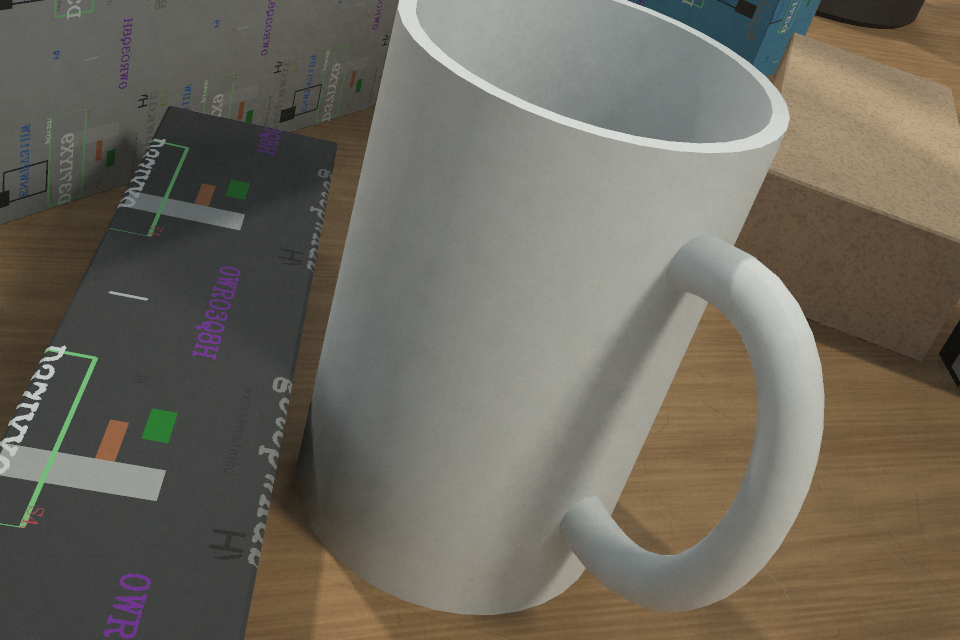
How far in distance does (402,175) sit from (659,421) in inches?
5.29

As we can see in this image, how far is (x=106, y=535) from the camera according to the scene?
0.170 meters

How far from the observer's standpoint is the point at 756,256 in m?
0.348

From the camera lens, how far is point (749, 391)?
312mm

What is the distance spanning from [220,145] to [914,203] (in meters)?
0.210

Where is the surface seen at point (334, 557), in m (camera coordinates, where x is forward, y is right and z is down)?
(0.224, -0.030, 0.048)

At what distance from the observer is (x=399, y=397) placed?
0.644 feet

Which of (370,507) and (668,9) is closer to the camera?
(370,507)

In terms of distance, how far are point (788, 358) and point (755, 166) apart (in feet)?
0.107

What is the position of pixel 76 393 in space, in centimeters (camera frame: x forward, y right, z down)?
(19.3, -7.1, 1.3)

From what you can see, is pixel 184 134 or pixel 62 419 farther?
pixel 184 134

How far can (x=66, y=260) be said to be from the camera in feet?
0.920

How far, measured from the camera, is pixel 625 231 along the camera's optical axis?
17.0 centimetres

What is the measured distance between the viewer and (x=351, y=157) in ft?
1.195

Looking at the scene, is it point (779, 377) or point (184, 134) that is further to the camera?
point (184, 134)

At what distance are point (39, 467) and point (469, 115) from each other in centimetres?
8.9

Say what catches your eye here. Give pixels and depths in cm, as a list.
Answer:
- mug (548, 308): 17.8 cm

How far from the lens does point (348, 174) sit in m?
0.355
